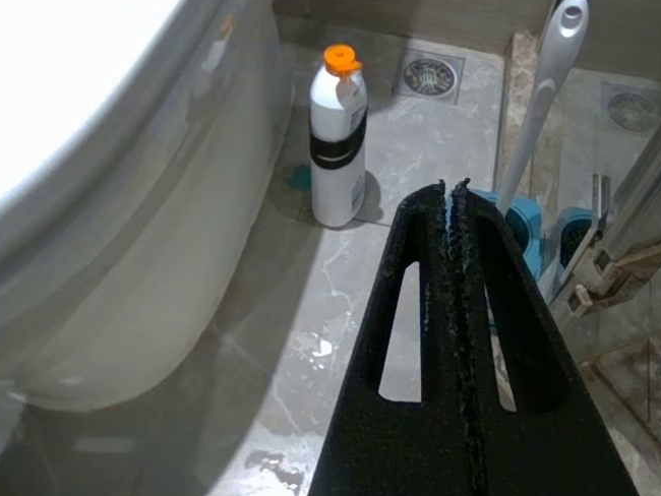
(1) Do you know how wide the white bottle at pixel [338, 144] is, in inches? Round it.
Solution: 2 inches
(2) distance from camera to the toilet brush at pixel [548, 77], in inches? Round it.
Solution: 18 inches
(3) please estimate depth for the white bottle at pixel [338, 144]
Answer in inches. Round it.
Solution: 26 inches
